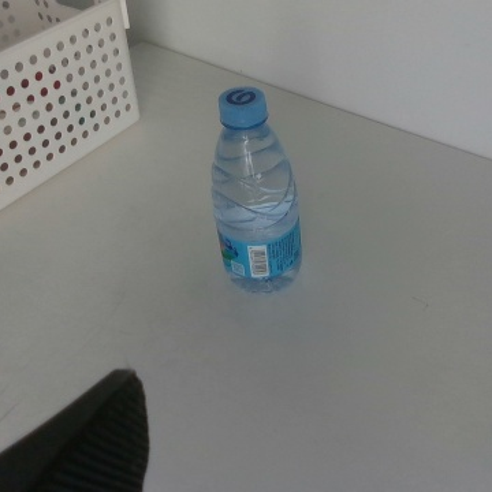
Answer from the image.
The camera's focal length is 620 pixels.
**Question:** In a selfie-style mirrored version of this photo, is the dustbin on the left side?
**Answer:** No.

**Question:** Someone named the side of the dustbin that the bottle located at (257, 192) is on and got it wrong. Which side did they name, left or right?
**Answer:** Left.

